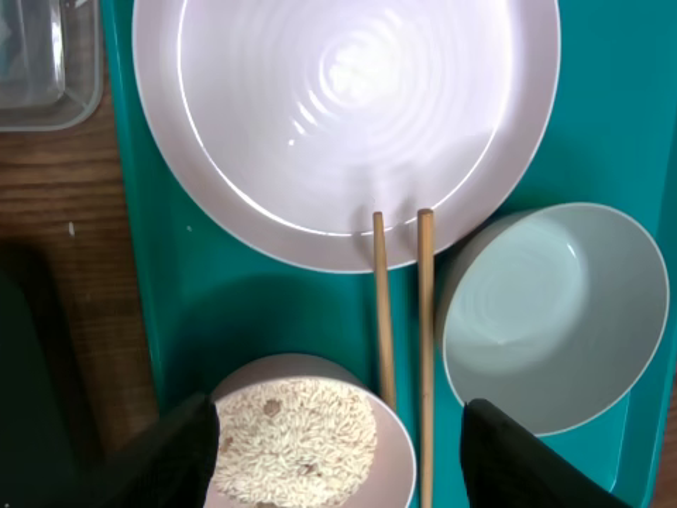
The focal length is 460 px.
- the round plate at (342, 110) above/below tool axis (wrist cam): 3.8 cm up
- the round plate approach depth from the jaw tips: 15.2 cm
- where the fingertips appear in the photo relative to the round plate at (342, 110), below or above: below
